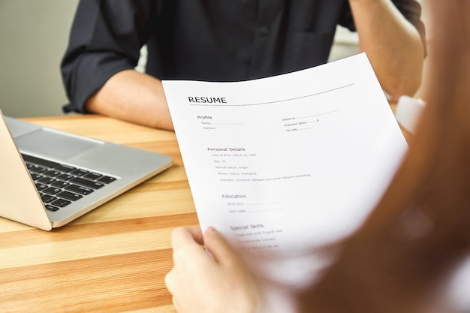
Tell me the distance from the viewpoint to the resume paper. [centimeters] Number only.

71.0

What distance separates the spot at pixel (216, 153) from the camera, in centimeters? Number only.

69.1

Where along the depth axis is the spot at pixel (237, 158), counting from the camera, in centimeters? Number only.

69.3

